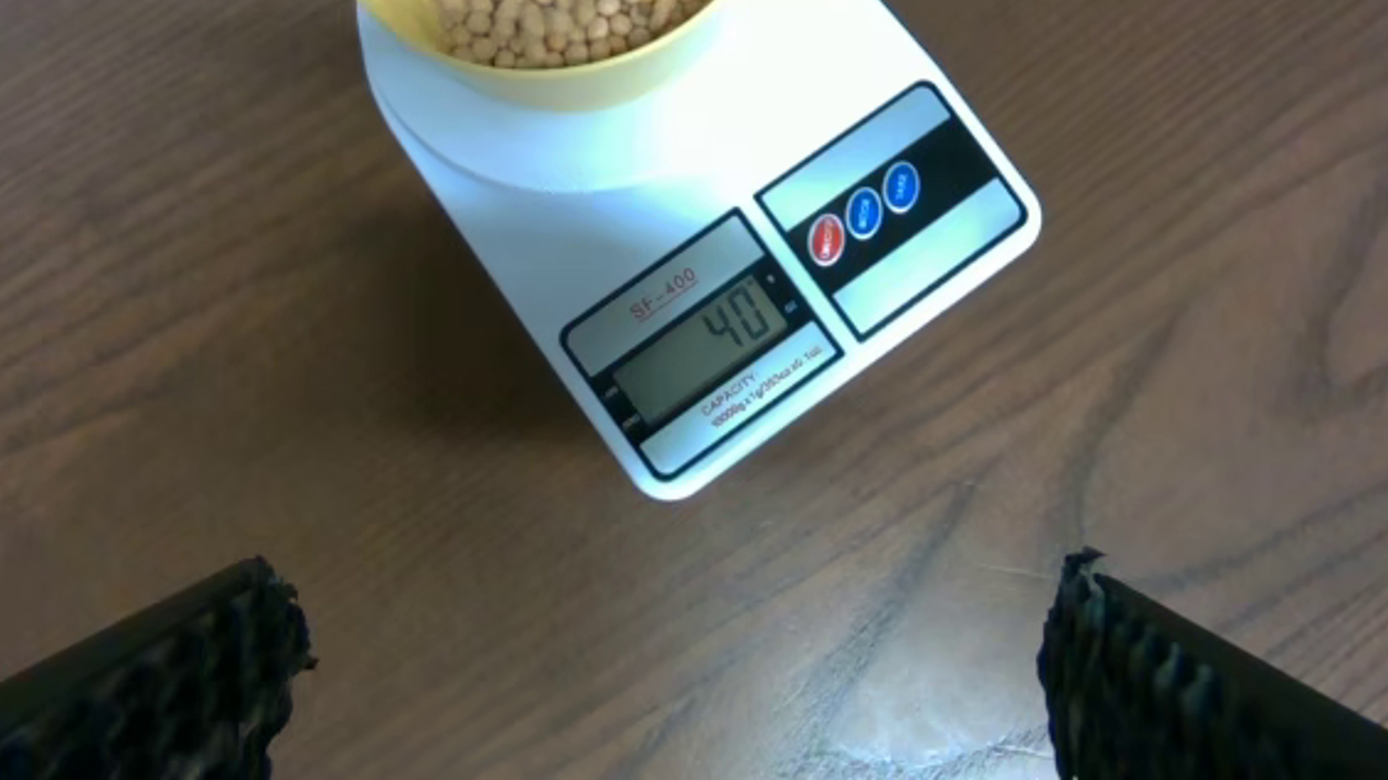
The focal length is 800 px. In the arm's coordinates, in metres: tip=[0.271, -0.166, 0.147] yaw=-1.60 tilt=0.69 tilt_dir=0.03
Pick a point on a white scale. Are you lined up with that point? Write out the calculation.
White scale: pixel (729, 227)
Going straight down, the gripper lands at: (698, 564)
Offset right in the picture: about 0.009 m
Offset up in the picture: about 0.099 m
Picture right, in the arm's axes = (cos(yaw), sin(yaw)) = (cos(-1.60), sin(-1.60)) = (-0.029, -1.000)
Picture up, in the arm's axes = (-sin(yaw), cos(yaw)) = (1.000, -0.029)
Move = offset right * picture right + offset up * picture up = 0.009 * (-0.029, -1.000) + 0.099 * (1.000, -0.029) = (0.099, -0.012) m
Target = tip + move = (0.271, -0.166) + (0.099, -0.012) = (0.370, -0.178) m
Distance to move = sqrt(0.099^2 + (-0.012)^2) = 0.100 m
Lined up (within 0.02 m)? 0.100 >= 0.02, so no
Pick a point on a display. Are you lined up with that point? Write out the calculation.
Display: pixel (734, 326)
Going straight down, the gripper lands at: (698, 564)
Offset right in the picture: about 0.011 m
Offset up in the picture: about 0.070 m
Picture right, in the arm's axes = (cos(yaw), sin(yaw)) = (cos(-1.60), sin(-1.60)) = (-0.029, -1.000)
Picture up, in the arm's axes = (-sin(yaw), cos(yaw)) = (1.000, -0.029)
Move = offset right * picture right + offset up * picture up = 0.011 * (-0.029, -1.000) + 0.070 * (1.000, -0.029) = (0.070, -0.013) m
Target = tip + move = (0.271, -0.166) + (0.070, -0.013) = (0.341, -0.179) m
Distance to move = sqrt(0.070^2 + (-0.013)^2) = 0.071 m
Lined up (within 0.02 m)? 0.071 >= 0.02, so no
